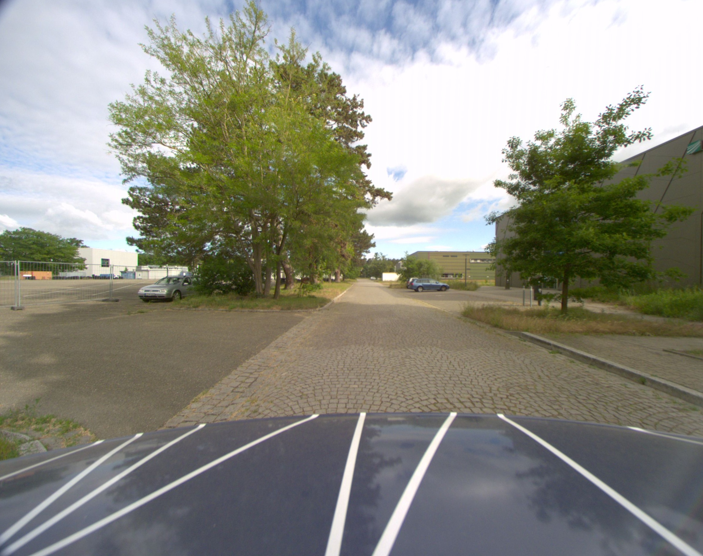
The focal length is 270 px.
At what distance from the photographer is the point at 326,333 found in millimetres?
8077

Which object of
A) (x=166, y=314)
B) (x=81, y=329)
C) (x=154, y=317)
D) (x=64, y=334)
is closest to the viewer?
(x=64, y=334)

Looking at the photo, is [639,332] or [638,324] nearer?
[639,332]

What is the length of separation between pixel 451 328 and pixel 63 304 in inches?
754

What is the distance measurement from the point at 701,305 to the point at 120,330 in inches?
788

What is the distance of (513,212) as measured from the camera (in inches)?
354

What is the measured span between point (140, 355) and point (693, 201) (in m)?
26.6

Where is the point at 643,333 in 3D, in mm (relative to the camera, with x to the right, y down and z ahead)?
(7469, 1419, 6476)

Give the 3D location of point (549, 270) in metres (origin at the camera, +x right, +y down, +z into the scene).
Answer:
(6.59, -0.26, 8.58)

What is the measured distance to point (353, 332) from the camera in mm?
8010

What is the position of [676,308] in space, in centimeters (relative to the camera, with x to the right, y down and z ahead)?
(1258, 118, 975)

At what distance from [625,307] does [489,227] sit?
33.8ft

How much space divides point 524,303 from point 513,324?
10.1m

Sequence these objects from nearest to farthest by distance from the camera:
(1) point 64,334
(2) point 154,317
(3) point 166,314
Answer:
1. (1) point 64,334
2. (2) point 154,317
3. (3) point 166,314

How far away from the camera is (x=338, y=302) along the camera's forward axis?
17.9m

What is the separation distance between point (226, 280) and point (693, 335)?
16.6m

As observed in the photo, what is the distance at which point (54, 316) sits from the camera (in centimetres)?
1083

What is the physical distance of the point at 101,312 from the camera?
1189 centimetres

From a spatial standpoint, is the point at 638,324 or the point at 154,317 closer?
the point at 638,324

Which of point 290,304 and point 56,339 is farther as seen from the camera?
point 290,304

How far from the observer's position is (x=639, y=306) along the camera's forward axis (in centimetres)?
1193

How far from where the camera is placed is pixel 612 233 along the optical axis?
7.48m

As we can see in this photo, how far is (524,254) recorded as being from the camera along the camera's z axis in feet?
30.8
